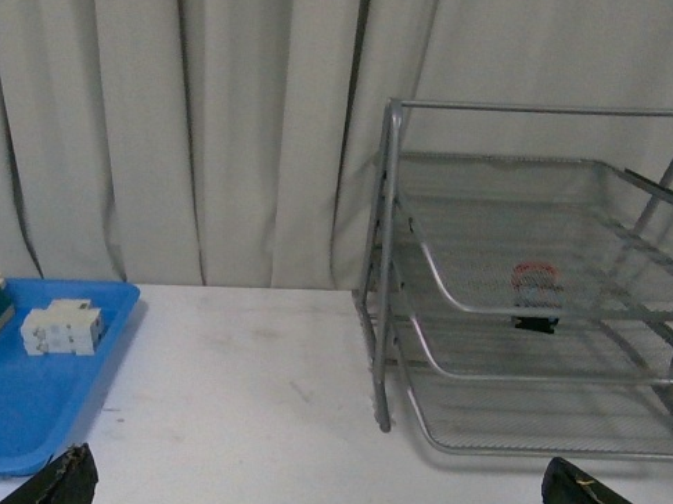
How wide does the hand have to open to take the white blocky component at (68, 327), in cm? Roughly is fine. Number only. 9
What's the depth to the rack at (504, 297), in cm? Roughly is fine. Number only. 39
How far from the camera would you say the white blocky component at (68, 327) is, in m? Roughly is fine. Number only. 0.59
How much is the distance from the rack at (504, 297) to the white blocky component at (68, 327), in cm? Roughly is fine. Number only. 43
